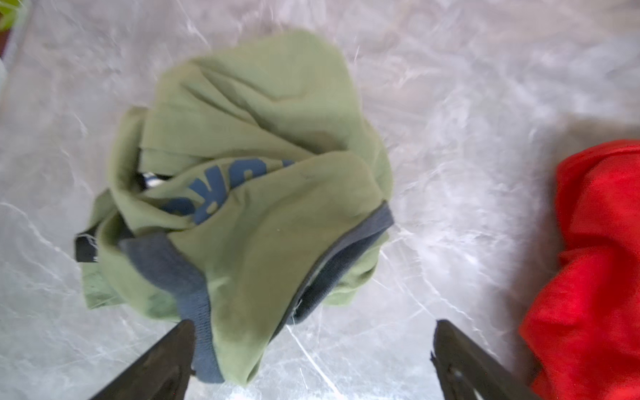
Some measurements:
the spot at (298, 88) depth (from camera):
16 cm
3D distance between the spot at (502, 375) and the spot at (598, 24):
36 cm
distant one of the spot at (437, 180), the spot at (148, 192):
the spot at (437, 180)
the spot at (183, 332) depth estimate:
9 cm
